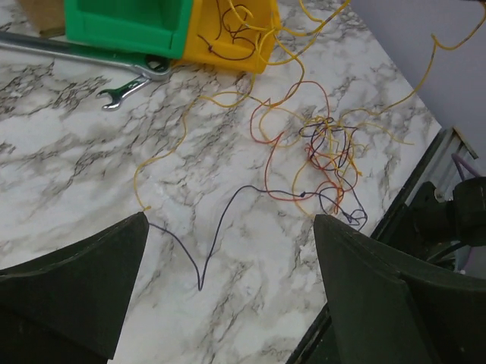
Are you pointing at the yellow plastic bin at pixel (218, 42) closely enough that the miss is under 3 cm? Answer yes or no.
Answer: No
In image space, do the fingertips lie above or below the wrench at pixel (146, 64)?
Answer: Below
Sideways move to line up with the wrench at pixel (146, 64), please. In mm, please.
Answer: 110 mm left
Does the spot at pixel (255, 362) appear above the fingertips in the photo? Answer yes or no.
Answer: No
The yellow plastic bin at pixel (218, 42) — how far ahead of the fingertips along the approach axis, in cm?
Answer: 29 cm
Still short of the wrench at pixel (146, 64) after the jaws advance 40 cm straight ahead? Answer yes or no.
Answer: No
